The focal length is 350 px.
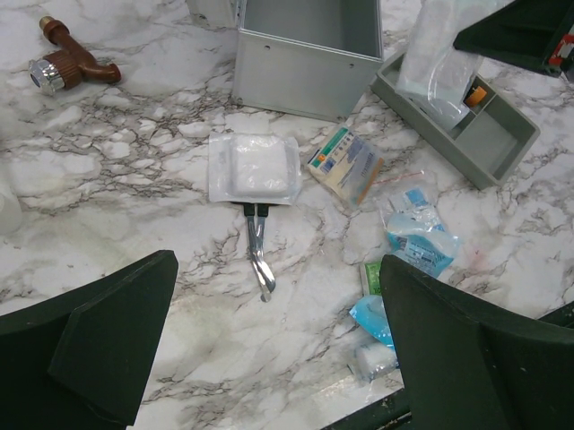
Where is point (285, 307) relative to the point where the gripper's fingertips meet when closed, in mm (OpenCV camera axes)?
(2, 79, 240)

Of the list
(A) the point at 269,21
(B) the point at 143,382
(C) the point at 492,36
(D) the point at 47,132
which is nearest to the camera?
(B) the point at 143,382

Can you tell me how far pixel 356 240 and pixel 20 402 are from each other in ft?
1.284

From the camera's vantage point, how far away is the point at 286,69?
39.3 centimetres

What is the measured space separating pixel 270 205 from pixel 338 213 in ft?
0.284

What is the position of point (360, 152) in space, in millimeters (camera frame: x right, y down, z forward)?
(93, -87, 458)

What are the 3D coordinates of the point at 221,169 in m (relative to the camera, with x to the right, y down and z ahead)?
(-0.080, -0.059, 0.419)

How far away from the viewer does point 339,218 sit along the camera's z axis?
439mm

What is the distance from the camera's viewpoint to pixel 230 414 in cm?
34.3

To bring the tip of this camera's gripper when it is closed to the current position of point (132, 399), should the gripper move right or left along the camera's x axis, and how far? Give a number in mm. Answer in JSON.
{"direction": "left", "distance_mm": 43}

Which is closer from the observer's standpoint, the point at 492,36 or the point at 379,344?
the point at 492,36

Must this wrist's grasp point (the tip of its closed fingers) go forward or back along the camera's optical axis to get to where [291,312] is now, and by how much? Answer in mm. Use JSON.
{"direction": "forward", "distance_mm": 239}

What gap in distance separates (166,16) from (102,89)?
0.475 ft

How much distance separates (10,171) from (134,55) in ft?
0.668

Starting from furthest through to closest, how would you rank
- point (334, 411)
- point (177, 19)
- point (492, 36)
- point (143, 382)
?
point (177, 19)
point (334, 411)
point (492, 36)
point (143, 382)

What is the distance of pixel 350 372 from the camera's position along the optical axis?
38.1cm

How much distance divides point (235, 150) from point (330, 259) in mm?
172

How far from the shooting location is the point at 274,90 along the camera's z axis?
428 millimetres

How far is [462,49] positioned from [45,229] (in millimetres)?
442

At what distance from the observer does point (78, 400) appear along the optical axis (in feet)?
0.270

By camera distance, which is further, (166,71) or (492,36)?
(166,71)

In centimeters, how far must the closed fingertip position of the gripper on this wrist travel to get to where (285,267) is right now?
25.7

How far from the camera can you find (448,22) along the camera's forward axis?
313 mm

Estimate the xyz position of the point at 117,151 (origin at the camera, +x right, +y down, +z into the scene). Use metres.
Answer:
(-0.199, -0.078, 0.403)

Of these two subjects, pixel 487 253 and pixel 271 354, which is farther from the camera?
pixel 487 253

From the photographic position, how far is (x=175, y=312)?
362 millimetres

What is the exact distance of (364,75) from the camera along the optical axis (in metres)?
0.397
